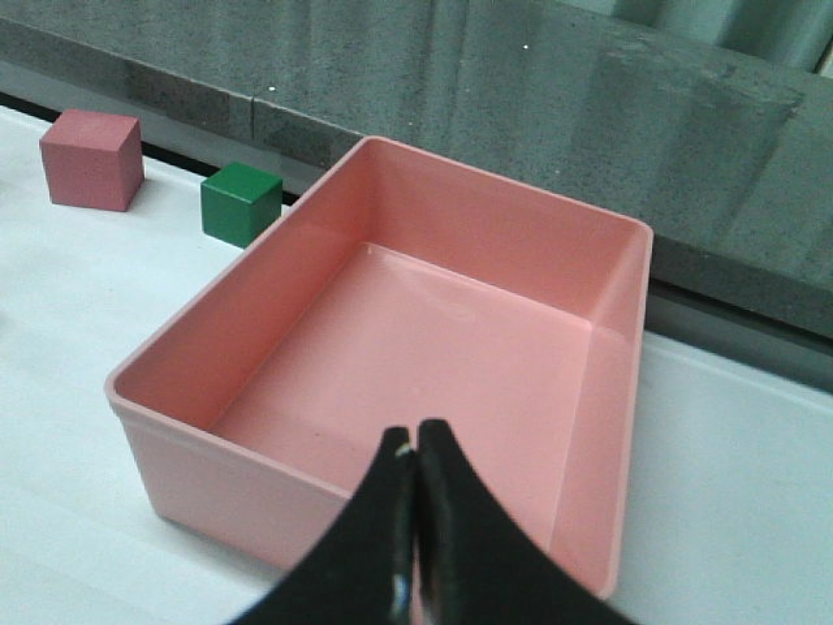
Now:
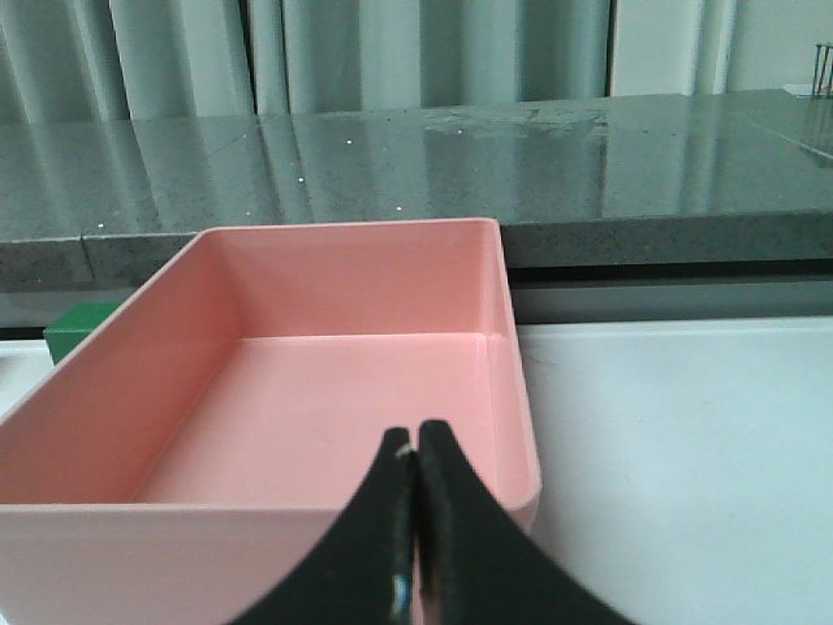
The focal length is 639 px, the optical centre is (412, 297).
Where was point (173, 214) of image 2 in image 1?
[340, 97]
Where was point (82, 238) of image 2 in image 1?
[253, 100]
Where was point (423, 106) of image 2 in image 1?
[614, 15]
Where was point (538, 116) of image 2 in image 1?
[732, 78]
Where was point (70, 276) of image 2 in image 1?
[233, 129]
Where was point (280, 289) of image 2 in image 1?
[417, 214]
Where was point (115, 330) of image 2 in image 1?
[274, 237]
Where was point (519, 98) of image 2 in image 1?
[721, 40]
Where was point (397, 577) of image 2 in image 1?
on the gripper
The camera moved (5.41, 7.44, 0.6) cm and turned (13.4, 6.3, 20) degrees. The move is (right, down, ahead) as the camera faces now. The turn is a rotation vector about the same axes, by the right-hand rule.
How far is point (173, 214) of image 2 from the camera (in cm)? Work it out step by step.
Match in image 1: (340, 97)
Lens distortion: small
Corrected for the turn = (340, 97) rotated by (-13.4, -6.3, -20) degrees = (235, 295)
Shift in y = 295 - 214 = 81 px
Pixels from centre = 295 - 297 = -2 px
Depth = (focal length * move down - pixels from centre * move ahead) / shift = (639 * 7.44 - (-2) * 0.6) / 81 = (4754.16 - (-1.2)) / 81 = 4755.36 / 81 = 58.7 cm
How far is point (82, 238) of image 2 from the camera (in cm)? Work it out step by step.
Match in image 1: (253, 100)
Lens distortion: small
Corrected for the turn = (253, 100) rotated by (-13.4, -6.3, -20) degrees = (151, 326)
Shift in y = 326 - 238 = 88 px
Pixels from centre = 326 - 297 = 29 px
Depth = (focal length * move down - pixels from centre * move ahead) / shift = (639 * 7.44 - 29 * 0.6) / 88 = (4754.16 - 17.4) / 88 = 4736.76 / 88 = 53.8 cm
